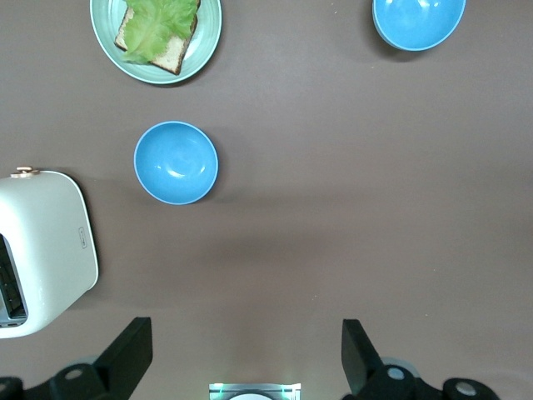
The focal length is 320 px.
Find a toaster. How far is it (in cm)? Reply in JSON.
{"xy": [48, 262], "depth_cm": 46.6}
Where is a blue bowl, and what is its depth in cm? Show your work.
Pixel: (175, 158)
Endpoints: (134, 162), (217, 162)
Size in pixels = 217 - 134 = 83 px
Real size ≈ 13.3 cm
Distance from the camera = focal length * real size / size in pixels = 320 * 13.3 / 83 = 51.3 cm
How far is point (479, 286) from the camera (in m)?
0.632
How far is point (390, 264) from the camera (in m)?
0.619
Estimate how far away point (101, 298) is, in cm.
63.3
